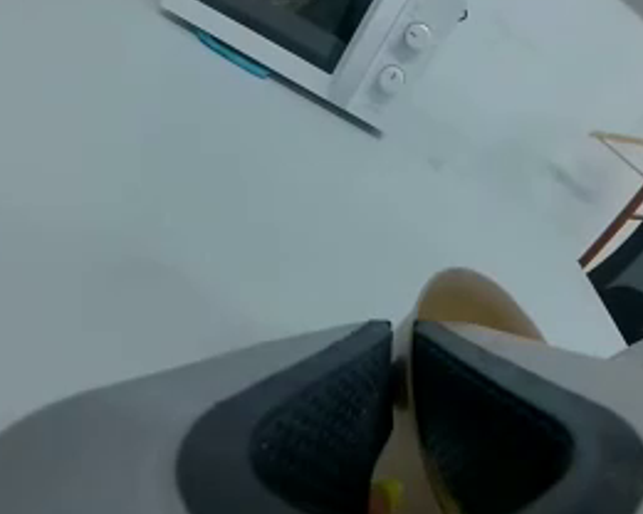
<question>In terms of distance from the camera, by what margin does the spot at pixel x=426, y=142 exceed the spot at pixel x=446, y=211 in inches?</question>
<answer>around 7.4 inches</answer>
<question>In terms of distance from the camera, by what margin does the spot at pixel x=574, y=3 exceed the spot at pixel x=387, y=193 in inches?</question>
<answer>around 9.3 inches</answer>
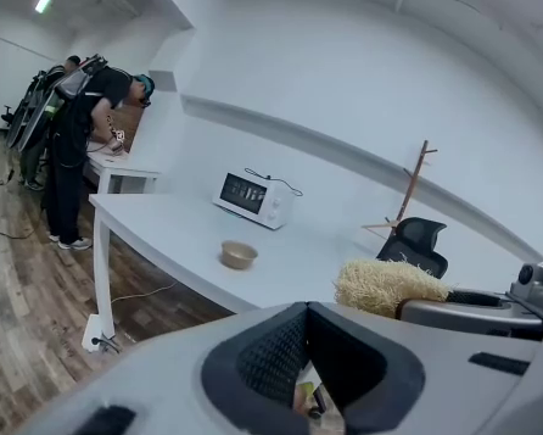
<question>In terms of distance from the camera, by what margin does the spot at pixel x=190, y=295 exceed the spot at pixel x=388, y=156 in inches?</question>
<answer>around 7.8 inches</answer>
